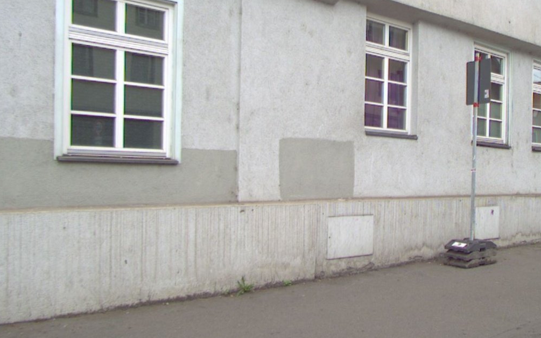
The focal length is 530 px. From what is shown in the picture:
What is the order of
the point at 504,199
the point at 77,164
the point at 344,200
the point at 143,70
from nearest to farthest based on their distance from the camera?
the point at 77,164 → the point at 143,70 → the point at 344,200 → the point at 504,199

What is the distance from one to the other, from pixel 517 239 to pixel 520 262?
1.85 m

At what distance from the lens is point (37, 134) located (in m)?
5.00

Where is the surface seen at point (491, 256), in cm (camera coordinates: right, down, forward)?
(326, 124, 761)

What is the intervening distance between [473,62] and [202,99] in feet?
14.0

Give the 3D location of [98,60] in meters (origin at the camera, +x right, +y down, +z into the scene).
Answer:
(-1.65, -1.02, 5.40)

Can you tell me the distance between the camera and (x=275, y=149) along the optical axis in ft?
20.9

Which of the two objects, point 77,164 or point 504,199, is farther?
point 504,199

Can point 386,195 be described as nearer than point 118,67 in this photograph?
No

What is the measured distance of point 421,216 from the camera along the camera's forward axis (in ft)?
25.3

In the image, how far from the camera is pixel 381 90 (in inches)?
308

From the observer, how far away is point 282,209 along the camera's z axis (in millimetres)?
6248

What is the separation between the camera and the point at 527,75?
959 cm

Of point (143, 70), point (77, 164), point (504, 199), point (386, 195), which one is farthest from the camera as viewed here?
point (504, 199)

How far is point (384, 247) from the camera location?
23.8 feet

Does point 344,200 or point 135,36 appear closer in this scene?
point 135,36

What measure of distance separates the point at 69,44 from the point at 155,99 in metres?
0.94

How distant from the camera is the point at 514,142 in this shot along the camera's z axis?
30.8 ft

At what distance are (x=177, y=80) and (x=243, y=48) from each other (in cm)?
89

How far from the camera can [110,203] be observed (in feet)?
17.5

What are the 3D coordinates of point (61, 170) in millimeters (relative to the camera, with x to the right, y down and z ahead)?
(-1907, 14, 5120)

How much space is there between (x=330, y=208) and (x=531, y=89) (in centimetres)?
544

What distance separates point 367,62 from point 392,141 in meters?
1.17
